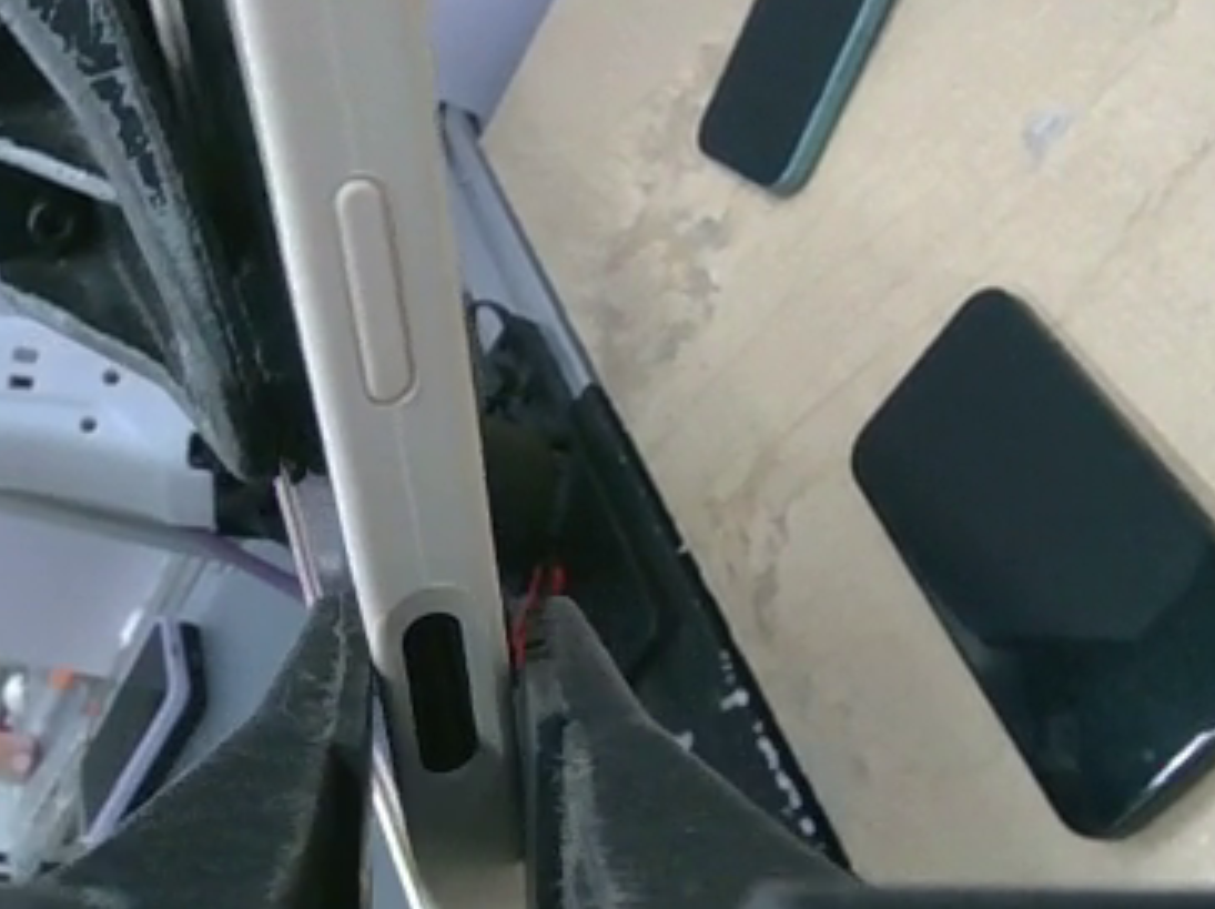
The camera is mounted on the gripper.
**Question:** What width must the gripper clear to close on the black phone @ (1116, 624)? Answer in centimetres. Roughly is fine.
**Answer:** 7

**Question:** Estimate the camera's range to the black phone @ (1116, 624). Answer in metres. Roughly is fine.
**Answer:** 0.34

